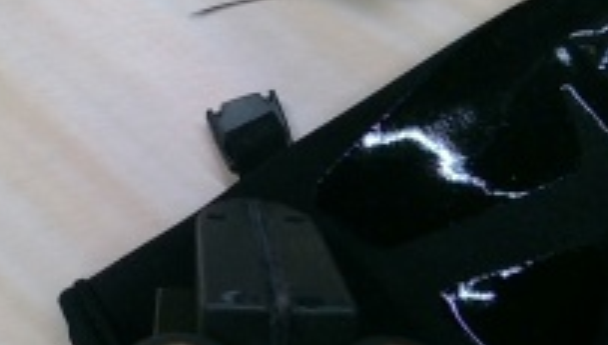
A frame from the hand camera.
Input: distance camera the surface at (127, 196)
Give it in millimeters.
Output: Looking through the camera, the surface at (127, 196) is about 118 millimeters away.
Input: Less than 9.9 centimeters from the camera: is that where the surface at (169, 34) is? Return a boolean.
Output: false
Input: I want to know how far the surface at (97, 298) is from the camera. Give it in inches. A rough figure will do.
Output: The distance from the camera to the surface at (97, 298) is 4 inches.
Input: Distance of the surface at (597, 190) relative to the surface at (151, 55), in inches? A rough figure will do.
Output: The estimated distance from the surface at (597, 190) to the surface at (151, 55) is 3 inches.
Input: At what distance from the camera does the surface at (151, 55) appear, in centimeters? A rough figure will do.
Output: The camera sees the surface at (151, 55) at a depth of 13 centimeters.
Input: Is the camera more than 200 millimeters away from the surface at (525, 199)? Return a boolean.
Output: false
